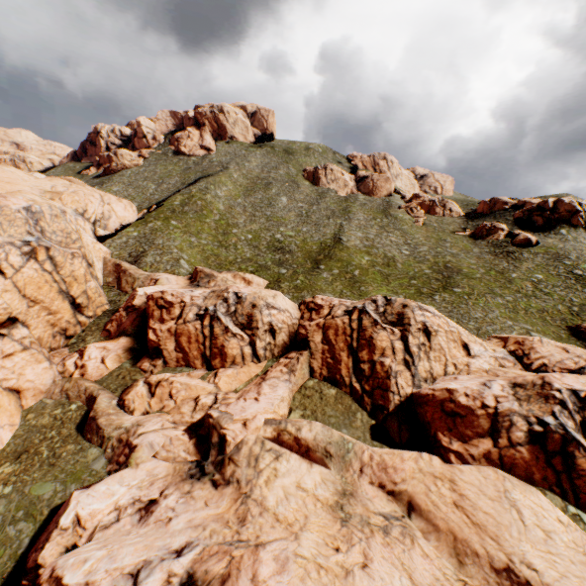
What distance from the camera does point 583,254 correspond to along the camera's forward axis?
175ft

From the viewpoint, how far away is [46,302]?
3359cm

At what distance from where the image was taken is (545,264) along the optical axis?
5258 cm

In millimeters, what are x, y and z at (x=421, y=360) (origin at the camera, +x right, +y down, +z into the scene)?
(12197, 6429, 30184)

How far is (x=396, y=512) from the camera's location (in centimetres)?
1936

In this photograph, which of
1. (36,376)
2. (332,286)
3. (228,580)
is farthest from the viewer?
(332,286)

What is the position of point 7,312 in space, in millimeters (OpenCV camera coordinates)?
(-26604, 1779, 29351)

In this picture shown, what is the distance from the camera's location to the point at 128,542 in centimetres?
1593

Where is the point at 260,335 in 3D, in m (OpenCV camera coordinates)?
(-3.47, 4.52, 34.16)

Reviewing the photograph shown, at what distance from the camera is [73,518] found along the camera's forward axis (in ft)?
60.0

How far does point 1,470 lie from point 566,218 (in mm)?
86825

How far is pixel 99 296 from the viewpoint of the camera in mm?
40973

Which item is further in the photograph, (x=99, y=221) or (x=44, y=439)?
(x=99, y=221)

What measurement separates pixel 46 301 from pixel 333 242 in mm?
44907

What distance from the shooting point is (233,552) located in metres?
14.3

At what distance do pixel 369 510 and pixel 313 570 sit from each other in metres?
7.07

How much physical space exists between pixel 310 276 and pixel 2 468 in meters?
40.1

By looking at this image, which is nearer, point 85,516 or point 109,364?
point 85,516

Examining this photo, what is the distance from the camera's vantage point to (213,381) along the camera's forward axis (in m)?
31.2

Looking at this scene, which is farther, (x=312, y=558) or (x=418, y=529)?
(x=418, y=529)

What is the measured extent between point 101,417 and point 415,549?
24837 mm

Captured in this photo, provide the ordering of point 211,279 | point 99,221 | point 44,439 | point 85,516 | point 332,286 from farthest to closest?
point 99,221 → point 332,286 → point 211,279 → point 44,439 → point 85,516

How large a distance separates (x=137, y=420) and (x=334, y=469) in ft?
55.4
